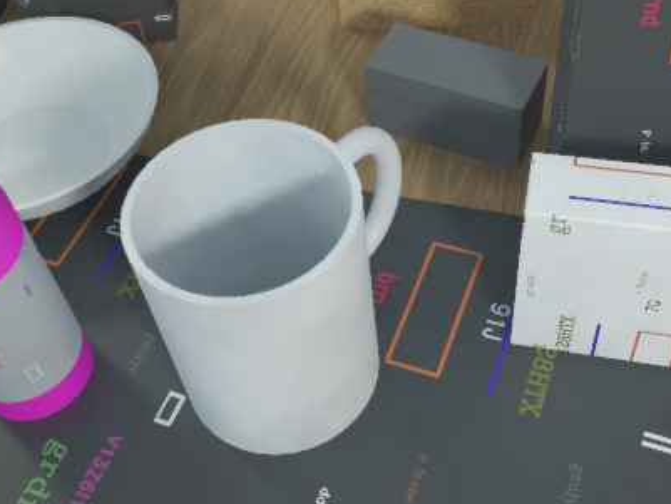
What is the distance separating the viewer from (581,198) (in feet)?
0.986

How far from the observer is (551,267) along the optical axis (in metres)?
0.319

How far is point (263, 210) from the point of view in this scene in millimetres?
347

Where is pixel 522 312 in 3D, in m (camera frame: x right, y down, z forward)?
(0.070, 0.022, 0.344)

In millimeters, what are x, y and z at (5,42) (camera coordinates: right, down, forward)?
(-165, -105, 462)

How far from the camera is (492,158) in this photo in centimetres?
41.8

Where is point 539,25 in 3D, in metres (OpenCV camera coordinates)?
(0.107, -0.119, 0.477)

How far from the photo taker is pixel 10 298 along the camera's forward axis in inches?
12.30

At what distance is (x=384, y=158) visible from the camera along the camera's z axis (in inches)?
13.36

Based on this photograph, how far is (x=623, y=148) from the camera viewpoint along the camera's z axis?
1.129 feet

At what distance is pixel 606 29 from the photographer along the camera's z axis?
0.986ft

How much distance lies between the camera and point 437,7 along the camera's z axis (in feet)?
1.550
